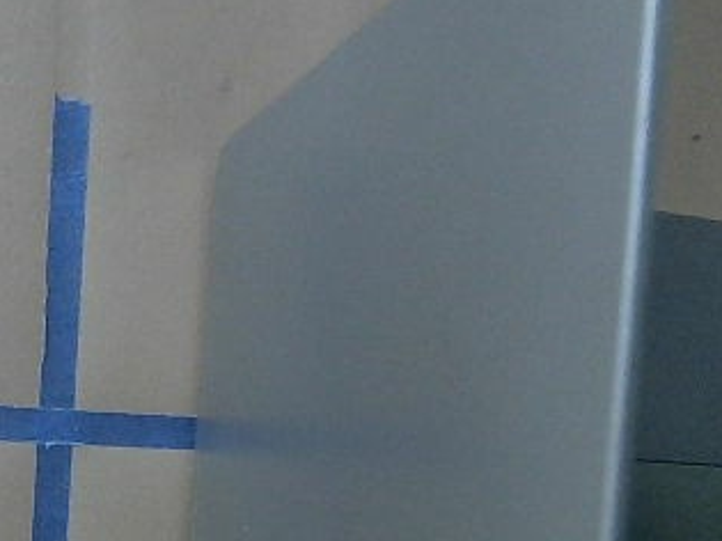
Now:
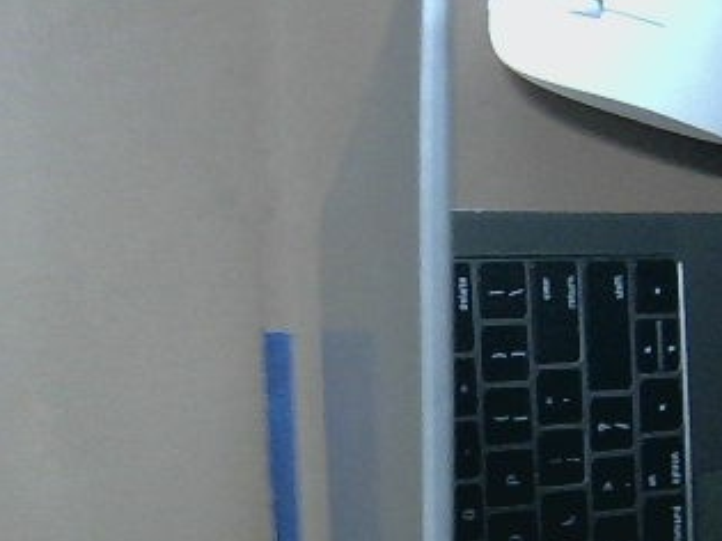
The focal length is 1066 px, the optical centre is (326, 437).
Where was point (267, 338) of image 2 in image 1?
[58, 105]
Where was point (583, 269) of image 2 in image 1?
moved
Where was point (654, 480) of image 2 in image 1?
moved
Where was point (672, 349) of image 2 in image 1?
moved
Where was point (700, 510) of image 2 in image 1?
moved
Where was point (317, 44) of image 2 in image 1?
out of view
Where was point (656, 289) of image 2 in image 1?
moved
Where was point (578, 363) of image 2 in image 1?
moved
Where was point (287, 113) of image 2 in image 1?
out of view
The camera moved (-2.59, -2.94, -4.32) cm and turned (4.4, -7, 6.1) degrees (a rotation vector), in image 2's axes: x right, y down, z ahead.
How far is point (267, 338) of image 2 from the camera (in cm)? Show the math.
Same point in image 1: (58, 105)
Lens distortion: small
Corrected for the turn = (58, 105) rotated by (-4.4, 7, -6.1) degrees = (169, 222)
Parallax in y = 222 - 338 = -116 px
Pixels from centre = 222 - 437 = -215 px
Depth = (focal length · move down - pixels from centre · move ahead) / parallax = (1066 · (-2.94) - (-215) · (-4.32)) / (-116) = (-3134.04 - 928.8) / (-116) = -4062.84 / (-116) = 35.0 cm
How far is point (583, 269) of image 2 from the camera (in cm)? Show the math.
Same point in image 1: it moved, so can't triangulate
Depth ≈ 34.2 cm
